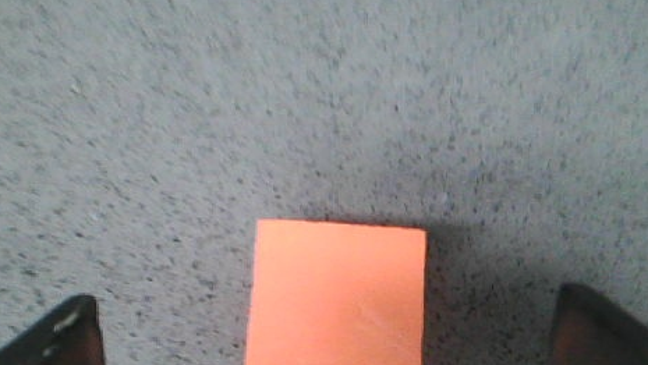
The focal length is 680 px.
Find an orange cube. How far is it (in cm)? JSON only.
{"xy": [335, 336], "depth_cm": 22.9}
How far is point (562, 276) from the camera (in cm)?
30.1
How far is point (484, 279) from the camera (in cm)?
29.9
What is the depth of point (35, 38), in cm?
33.1
